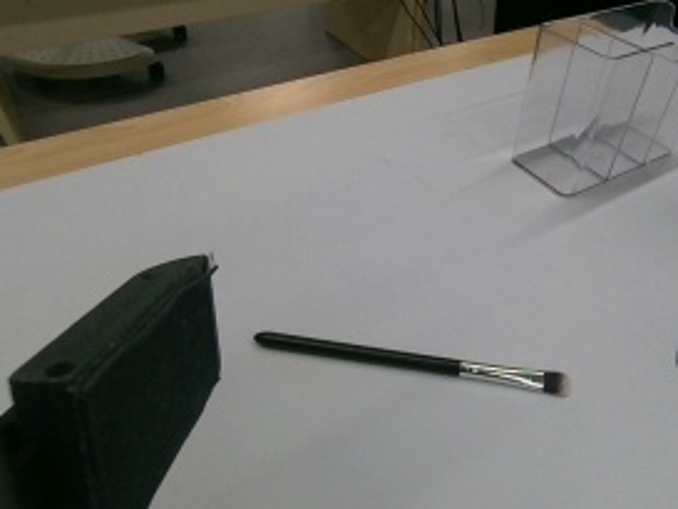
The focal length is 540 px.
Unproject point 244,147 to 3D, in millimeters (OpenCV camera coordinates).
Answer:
(-69, -80, 411)

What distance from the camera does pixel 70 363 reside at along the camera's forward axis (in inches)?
2.56

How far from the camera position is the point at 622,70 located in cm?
29.9

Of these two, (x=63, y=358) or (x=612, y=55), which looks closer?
(x=63, y=358)

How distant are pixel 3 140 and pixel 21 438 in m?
1.51

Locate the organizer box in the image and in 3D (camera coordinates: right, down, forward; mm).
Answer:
(614,98), at (169, -96, 313)

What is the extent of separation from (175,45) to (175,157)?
186.7cm

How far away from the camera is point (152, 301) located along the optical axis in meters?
0.08

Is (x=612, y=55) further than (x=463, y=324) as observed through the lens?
Yes

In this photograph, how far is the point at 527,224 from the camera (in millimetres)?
340

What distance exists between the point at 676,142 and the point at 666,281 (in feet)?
0.51

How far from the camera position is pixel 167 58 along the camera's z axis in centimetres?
197.6

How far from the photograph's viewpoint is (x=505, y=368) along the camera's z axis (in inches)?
10.09

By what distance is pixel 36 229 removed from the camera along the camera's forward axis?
34.6cm

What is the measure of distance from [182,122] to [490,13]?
173.0 centimetres

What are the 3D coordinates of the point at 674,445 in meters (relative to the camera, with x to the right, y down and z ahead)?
(0.148, 0.085, 0.225)

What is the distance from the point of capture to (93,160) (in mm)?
436

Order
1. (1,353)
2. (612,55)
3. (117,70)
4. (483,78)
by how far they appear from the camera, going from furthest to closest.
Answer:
(117,70) → (483,78) → (612,55) → (1,353)
